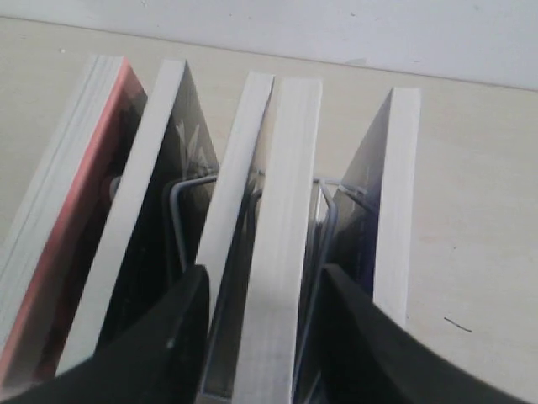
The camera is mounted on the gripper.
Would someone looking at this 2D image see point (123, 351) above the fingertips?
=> No.
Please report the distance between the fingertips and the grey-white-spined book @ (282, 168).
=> 0.052 metres from the fingertips.
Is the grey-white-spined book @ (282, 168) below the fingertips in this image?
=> No.
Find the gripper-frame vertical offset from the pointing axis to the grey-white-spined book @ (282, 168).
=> Go 0.023 metres up.
